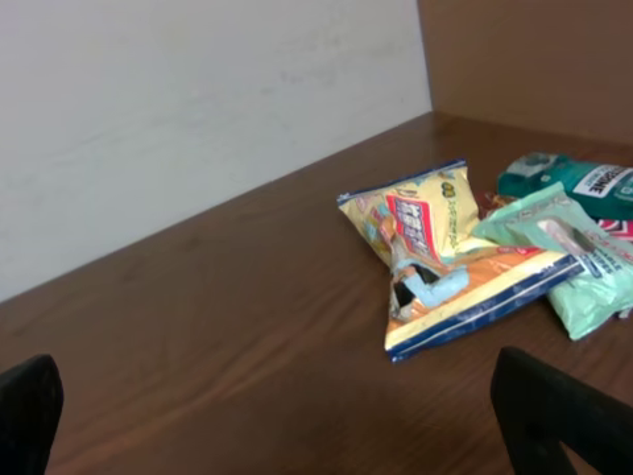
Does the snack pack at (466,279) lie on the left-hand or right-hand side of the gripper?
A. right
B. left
A
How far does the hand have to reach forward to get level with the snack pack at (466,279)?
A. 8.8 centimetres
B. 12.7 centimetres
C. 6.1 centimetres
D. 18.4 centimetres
D
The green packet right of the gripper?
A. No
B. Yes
B
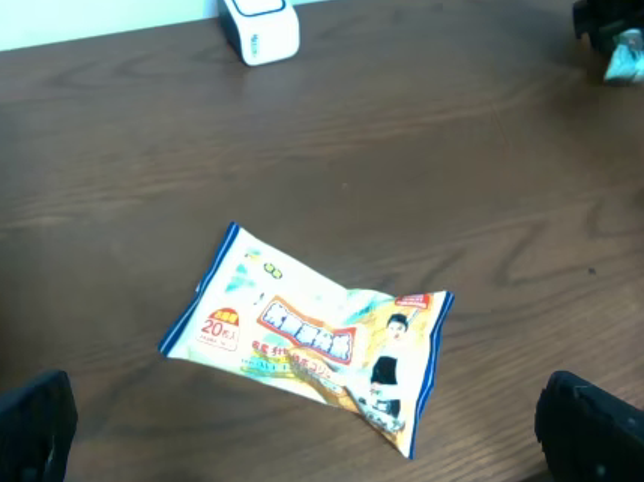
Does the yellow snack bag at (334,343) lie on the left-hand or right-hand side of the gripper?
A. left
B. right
B
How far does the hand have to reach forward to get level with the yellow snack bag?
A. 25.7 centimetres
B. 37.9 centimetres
A
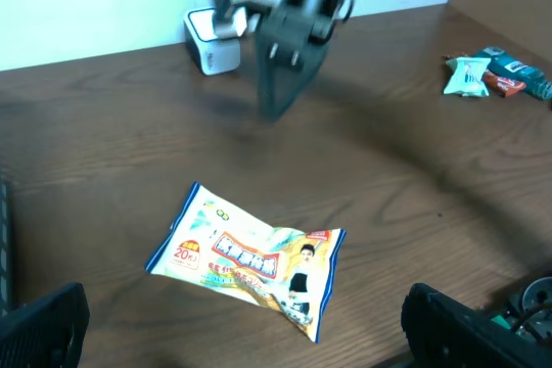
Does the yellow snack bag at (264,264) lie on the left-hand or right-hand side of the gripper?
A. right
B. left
A
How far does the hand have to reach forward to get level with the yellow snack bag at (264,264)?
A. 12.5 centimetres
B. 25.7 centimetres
B
